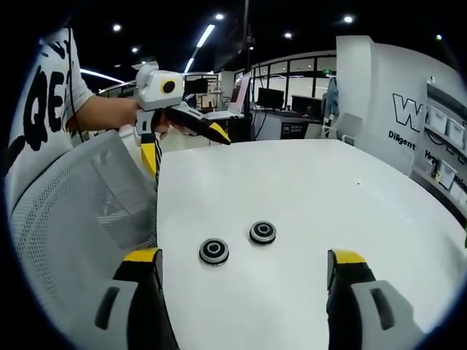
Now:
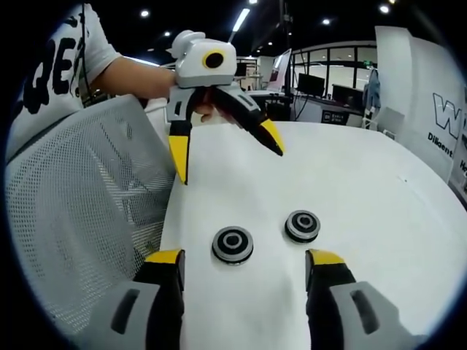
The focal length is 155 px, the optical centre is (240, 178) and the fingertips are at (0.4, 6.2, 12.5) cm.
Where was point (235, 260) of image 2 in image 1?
[217, 261]
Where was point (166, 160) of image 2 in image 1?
[146, 189]
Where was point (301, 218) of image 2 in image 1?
[261, 227]
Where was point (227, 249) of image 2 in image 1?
[210, 253]
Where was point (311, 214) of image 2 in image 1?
[269, 223]
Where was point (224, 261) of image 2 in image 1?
[209, 263]
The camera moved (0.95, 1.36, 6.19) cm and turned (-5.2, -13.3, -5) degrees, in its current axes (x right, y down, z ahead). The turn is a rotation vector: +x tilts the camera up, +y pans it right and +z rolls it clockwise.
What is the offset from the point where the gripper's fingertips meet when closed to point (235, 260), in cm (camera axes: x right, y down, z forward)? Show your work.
Same point in image 1: (217, 261)
Lens distortion: too large to triangulate
Estimated depth ~ 13.5 cm
Right of the camera ~ -0.5 cm
Down from the camera ~ 8.0 cm
From the fingertips = (right, down, depth) - fingertips = (-0.5, 8.0, 13.5) - (0.4, 6.2, 12.5) = (-0.9, 1.8, 1.0) cm
Is that point where the fingertips would close? maybe
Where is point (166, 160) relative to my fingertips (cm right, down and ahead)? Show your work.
Same point in image 1: (146, 189)
Lens distortion: too large to triangulate
Estimated depth ~ 29.0 cm
Right of the camera ~ -15.2 cm
Down from the camera ~ -3.7 cm
From the fingertips = (right, down, depth) - fingertips = (-15.2, -3.7, 29.0) - (0.4, 6.2, 12.5) = (-15.6, -9.9, 16.5) cm
Is that point where the fingertips would close? no
